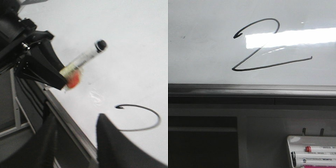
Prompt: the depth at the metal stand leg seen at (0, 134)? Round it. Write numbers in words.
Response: fifty-one inches

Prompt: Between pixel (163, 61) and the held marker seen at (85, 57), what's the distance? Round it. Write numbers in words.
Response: eight inches

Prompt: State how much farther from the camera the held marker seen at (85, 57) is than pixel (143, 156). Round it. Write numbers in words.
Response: six inches

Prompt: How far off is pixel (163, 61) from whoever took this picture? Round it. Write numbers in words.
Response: fourteen inches

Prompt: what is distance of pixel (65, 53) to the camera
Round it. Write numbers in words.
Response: twenty-one inches

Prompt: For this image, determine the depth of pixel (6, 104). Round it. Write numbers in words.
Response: forty-six inches

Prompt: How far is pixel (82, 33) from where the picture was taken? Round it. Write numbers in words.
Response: twenty inches

